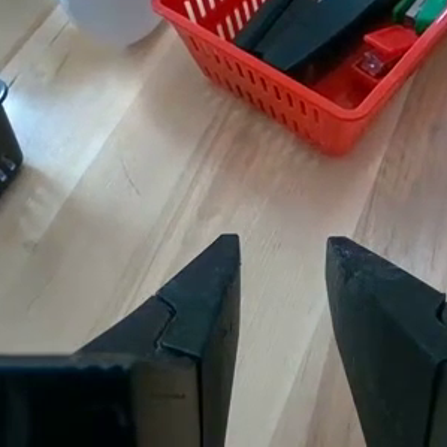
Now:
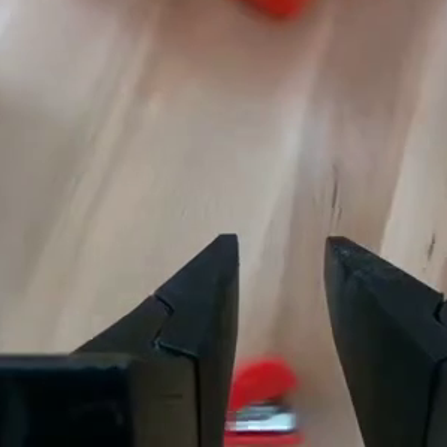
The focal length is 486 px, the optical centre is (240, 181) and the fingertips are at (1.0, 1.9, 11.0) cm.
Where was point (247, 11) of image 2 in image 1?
[303, 147]
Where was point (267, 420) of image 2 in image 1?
out of view
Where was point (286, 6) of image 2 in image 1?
[334, 147]
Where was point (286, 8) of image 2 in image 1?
[334, 149]
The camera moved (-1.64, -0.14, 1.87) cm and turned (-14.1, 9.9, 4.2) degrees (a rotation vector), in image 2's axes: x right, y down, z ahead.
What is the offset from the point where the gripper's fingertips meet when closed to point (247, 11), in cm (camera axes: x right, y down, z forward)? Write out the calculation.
Match in image 1: (303, 147)
Lens distortion: small
Corrected for the turn = (303, 147) rotated by (14.1, -9.9, -4.2) degrees = (212, 21)
Shift in x = 212 − 247 = -35 px
Pixels from centre = 212 − 240 = -28 px
Depth = (focal length × move right − pixels from centre × move ahead) / shift = (486 × (-1.64) − (-28) × 1.87) / (-35) = (-797.04 − (-52.36)) / (-35) = -744.68 / (-35) = 21.3 cm
Right of the camera = (x − centre x) × depth / focal length = (247 − 240) × 21.3 / 486 = 0.3 cm
Down from the camera = (y − centre y) × depth / focal length = (11 − 181) × 21.3 / 486 = -7.5 cm
Offset = (right, down, depth) − fingertips = (0.3, -7.5, 21.3) − (1.0, 1.9, 11.0) = (-0.7, -9.4, 10.3) cm
Between the fingers? no
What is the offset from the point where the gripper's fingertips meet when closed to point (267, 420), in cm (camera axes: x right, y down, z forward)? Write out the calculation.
Match in image 1: out of view, so can't triangulate
Depth ≈ 17.0 cm
Right of the camera = (x − centre x) × depth / focal length = (267 − 240) × 17.0 / 486 = 0.9 cm
Down from the camera = (y − centre y) × depth / focal length = (420 − 181) × 17.0 / 486 = 8.4 cm
Offset = (right, down, depth) − fingertips = (0.9, 8.4, 17.0) − (1.0, 1.9, 11.0) = (-0.1, 6.5, 6.0) cm
Between the fingers? no
